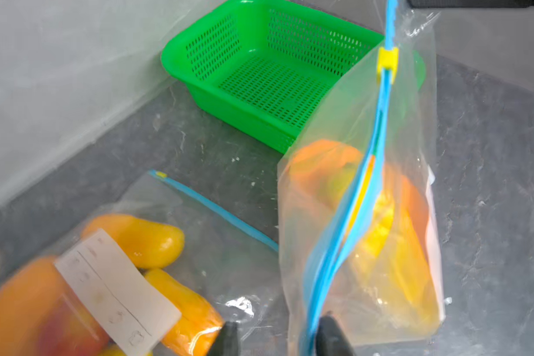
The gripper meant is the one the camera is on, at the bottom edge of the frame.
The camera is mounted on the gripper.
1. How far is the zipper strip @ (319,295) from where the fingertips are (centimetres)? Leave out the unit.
2.4
